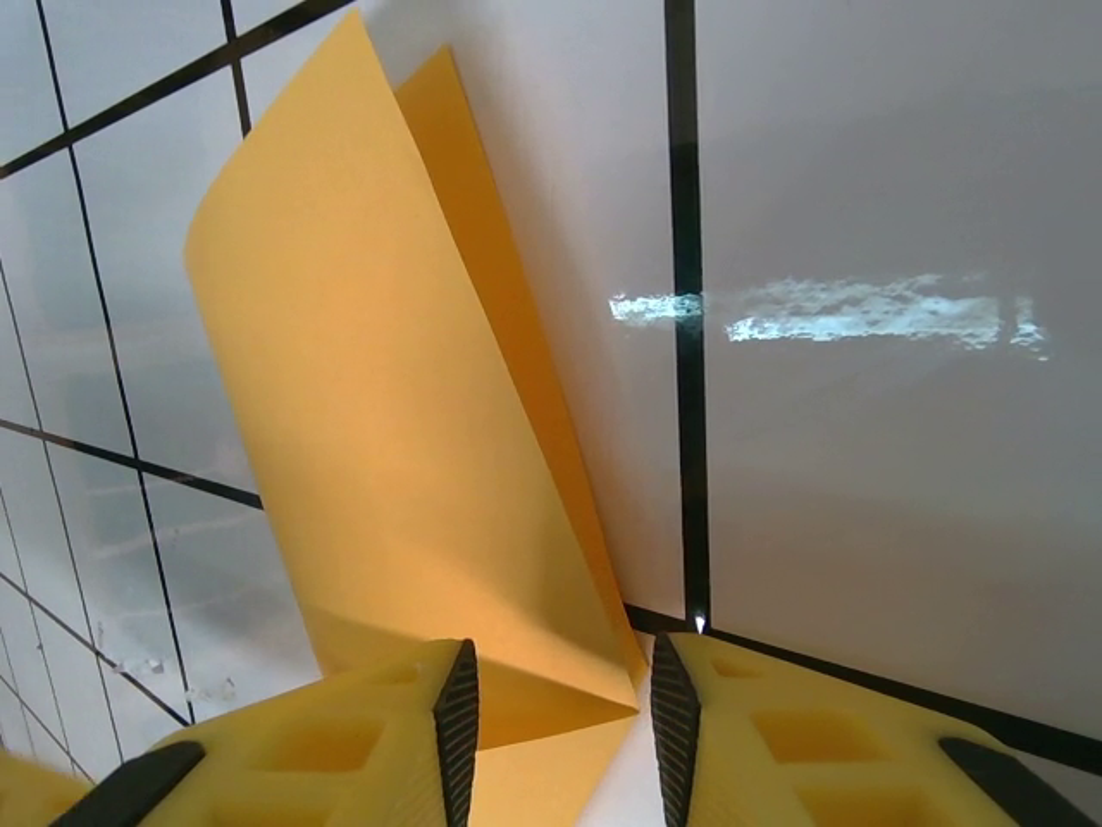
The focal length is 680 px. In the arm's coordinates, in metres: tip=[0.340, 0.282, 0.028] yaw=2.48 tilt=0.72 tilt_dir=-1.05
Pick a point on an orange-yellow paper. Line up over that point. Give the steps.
Orange-yellow paper: at (381, 348)
Going straight down, the gripper lands at: (612, 638)
Error right in the image: about -0.043 m
Error up in the image: about 0.042 m
Image right, in the arm's axes = (cos(yaw), sin(yaw)) = (cos(2.48), sin(2.48)) = (-0.789, 0.614)
Image up, in the arm's axes = (-sin(yaw), cos(yaw)) = (-0.614, -0.789)
Move = error right * image right + error up * image up = -0.043 * (-0.789, 0.614) + 0.042 * (-0.614, -0.789) = (0.008, -0.060) m
Goal = tip + move = (0.340, 0.282) + (0.008, -0.060) = (0.348, 0.222) m
Distance to move = sqrt(0.008^2 + (-0.060)^2) = 0.061 m
Lined up already (within 0.02 m)? 0.061 >= 0.02, so no
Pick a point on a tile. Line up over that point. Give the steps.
Tile: at (43, 245)
Going straight down, the gripper lands at: (612, 638)
Error right in the image: about -0.232 m
Error up in the image: about 0.067 m
Image right, in the arm's axes = (cos(yaw), sin(yaw)) = (cos(2.48), sin(2.48)) = (-0.789, 0.614)
Image up, in the arm's axes = (-sin(yaw), cos(yaw)) = (-0.614, -0.789)
Move = error right * image right + error up * image up = -0.232 * (-0.789, 0.614) + 0.067 * (-0.614, -0.789) = (0.142, -0.195) m
Goal = tip + move = (0.340, 0.282) + (0.142, -0.195) = (0.482, 0.087) m
Distance to move = sqrt(0.142^2 + (-0.195)^2) = 0.241 m
Lined up already (within 0.02 m)? 0.241 >= 0.02, so no
